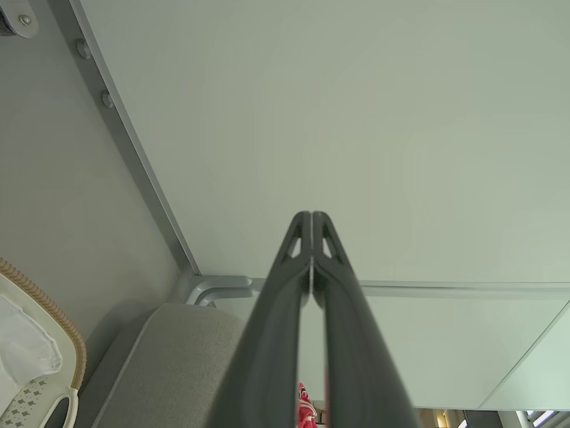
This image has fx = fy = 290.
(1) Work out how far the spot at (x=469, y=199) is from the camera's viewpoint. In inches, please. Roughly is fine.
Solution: 24
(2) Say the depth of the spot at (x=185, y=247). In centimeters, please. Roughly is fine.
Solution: 86
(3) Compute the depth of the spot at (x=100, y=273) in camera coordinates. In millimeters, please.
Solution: 646
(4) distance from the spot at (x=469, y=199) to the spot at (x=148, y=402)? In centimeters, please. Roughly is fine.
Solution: 74
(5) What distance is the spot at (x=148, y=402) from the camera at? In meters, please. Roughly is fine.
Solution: 0.50
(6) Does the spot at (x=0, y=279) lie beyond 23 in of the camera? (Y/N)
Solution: N
